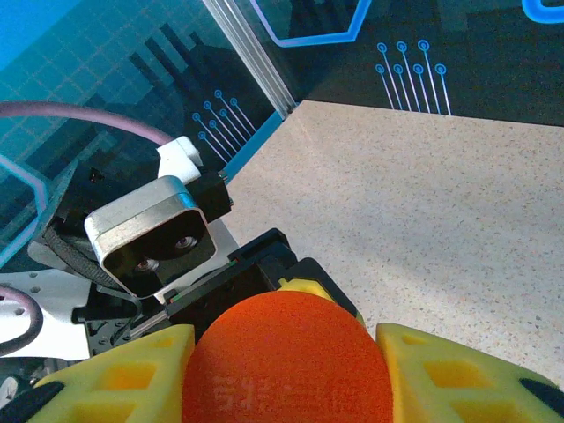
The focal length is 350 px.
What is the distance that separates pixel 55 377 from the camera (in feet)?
0.21

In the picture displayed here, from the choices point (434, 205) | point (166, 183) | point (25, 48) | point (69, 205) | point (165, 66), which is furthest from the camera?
point (165, 66)

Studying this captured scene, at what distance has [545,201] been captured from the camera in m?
0.40

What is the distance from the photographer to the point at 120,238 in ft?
0.41

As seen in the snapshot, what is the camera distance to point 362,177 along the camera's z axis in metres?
0.57

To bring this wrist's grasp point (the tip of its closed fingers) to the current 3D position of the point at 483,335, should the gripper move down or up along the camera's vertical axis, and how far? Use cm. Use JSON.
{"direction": "down", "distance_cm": 8.9}

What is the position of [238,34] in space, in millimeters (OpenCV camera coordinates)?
(-97, -389, 740)

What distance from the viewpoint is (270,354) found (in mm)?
74

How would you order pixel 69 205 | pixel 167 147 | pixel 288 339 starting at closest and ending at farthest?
pixel 288 339
pixel 167 147
pixel 69 205

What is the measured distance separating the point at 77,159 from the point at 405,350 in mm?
721

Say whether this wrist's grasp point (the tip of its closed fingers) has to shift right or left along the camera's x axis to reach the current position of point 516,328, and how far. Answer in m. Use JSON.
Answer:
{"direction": "right", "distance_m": 0.231}

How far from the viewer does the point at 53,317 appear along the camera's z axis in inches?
9.77

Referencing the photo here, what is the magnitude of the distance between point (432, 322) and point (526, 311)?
9.1 centimetres

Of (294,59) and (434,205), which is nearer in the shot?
(434,205)

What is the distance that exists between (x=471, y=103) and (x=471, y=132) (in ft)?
0.14

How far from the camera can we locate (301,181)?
0.65 m

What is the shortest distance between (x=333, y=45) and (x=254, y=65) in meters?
0.24

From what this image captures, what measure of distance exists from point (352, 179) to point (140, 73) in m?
0.46

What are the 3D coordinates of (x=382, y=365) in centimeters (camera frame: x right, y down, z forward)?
(2.1, 3.2, 7.3)

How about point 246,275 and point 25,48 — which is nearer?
point 246,275

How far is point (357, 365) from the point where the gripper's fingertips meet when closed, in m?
0.03

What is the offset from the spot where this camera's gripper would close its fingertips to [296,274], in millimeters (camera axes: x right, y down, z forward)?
(5, -6, 75)

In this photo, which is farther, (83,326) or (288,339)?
(83,326)

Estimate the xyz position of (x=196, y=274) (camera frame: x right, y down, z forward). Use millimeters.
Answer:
(-47, 32, 188)

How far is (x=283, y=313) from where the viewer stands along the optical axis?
0.08 m

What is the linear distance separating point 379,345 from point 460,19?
1.584 feet

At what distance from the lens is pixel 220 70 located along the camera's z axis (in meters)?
0.76
